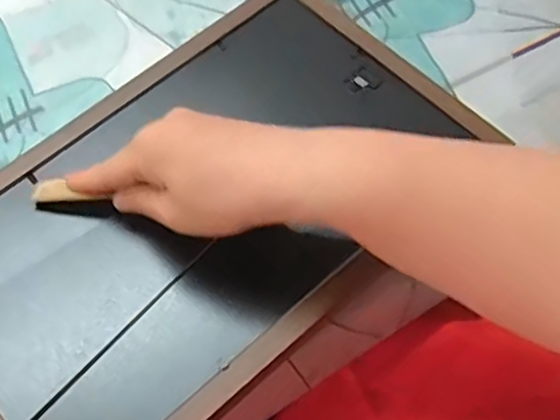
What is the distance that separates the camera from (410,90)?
440mm

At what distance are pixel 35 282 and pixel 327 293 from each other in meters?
0.170

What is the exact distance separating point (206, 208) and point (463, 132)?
19.5 centimetres

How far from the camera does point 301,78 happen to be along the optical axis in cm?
44.7

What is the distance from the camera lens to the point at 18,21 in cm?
50.2

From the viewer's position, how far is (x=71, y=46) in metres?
0.489

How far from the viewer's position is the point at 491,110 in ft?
1.646

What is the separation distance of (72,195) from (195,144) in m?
0.100

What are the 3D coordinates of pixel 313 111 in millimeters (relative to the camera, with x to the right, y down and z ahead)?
(19, -66, 440)

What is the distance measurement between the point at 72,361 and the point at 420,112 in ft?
0.882

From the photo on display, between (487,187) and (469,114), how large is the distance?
0.467 feet

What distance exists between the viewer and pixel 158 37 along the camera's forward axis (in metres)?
0.500

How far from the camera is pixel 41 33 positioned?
49.5cm

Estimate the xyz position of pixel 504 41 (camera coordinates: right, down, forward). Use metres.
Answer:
(0.168, -0.129, 0.528)

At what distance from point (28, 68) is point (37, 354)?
0.247 metres

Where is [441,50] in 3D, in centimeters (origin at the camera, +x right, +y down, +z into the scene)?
(11.9, -12.2, 51.7)

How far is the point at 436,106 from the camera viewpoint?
1.428ft

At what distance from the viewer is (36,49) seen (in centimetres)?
48.6
